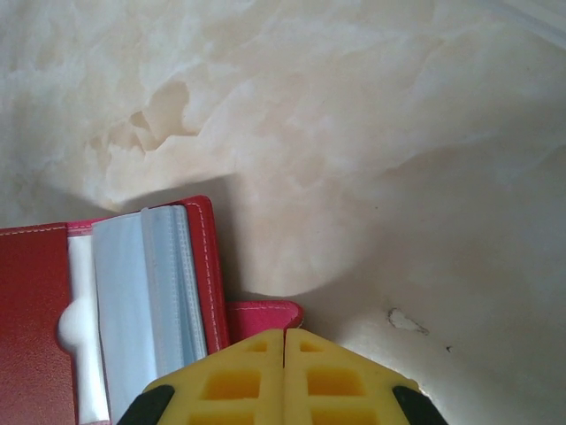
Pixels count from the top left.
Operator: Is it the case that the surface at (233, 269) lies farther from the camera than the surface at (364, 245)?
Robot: Yes
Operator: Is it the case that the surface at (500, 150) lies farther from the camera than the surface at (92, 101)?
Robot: No
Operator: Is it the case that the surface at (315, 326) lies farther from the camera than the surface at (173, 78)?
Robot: No
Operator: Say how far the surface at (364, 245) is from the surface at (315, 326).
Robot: Roughly 34 mm
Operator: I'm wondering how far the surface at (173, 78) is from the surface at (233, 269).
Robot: Roughly 87 mm
